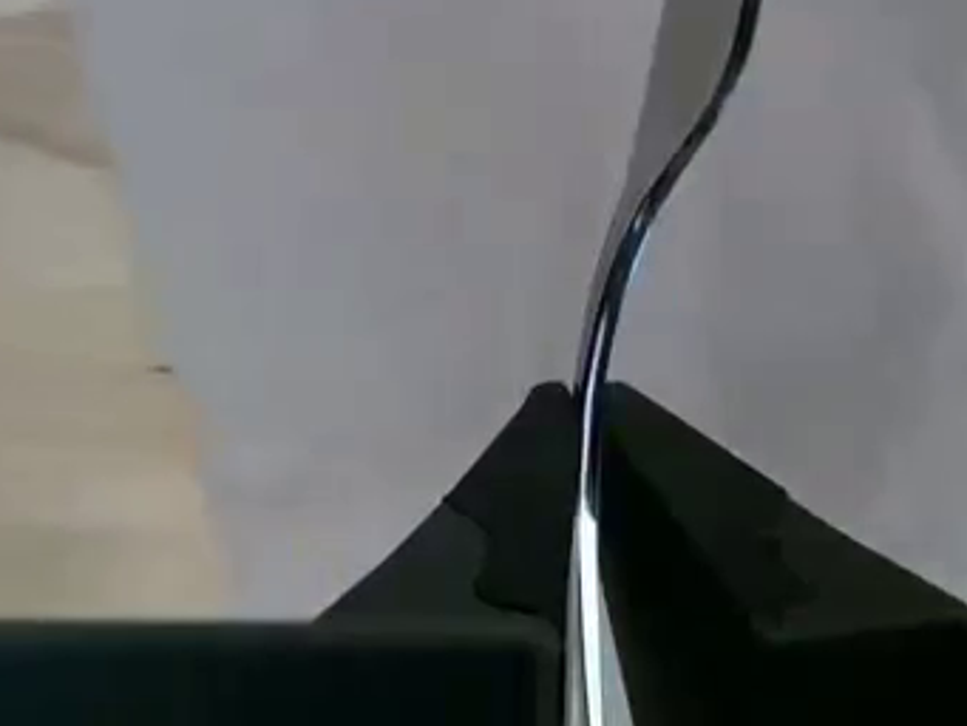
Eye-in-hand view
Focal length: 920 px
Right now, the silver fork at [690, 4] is 60 millimeters from the gripper tips.
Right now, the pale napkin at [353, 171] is 54 millimeters from the gripper tips.
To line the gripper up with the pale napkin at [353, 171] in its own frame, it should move 32 millimeters to the left and 21 millimeters up.
